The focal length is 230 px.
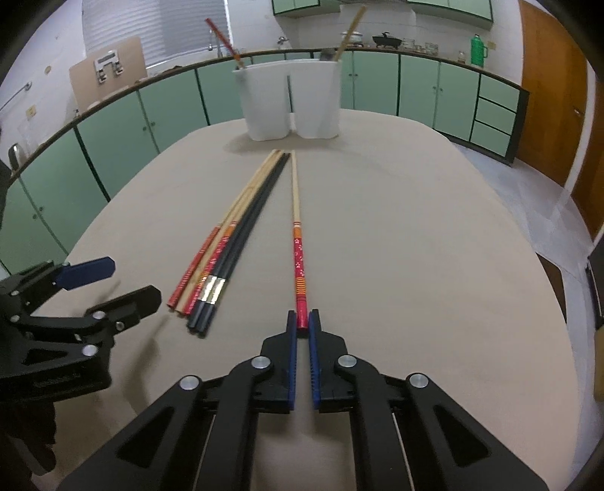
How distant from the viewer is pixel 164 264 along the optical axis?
16.8 cm

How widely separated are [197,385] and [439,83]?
7.517 ft

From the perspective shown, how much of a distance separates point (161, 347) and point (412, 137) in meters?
0.410

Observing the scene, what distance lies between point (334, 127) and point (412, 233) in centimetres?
22.0

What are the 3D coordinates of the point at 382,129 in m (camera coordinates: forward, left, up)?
(0.329, -0.134, 0.213)

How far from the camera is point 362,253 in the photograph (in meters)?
0.157

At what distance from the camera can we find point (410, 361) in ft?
0.343

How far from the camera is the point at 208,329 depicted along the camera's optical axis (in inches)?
5.04

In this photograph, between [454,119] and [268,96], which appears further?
[454,119]

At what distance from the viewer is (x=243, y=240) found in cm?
17.3

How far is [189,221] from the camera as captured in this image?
7.95 inches

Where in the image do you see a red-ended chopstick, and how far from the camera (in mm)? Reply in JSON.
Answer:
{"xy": [296, 227], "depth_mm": 176}

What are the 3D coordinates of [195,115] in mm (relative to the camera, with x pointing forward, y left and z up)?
(1256, 737, 976)

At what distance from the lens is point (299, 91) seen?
25.3cm

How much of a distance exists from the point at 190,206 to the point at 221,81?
64.88 inches

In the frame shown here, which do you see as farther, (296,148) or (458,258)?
(296,148)

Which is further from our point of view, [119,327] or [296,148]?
[296,148]

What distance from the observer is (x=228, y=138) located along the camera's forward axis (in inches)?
14.00
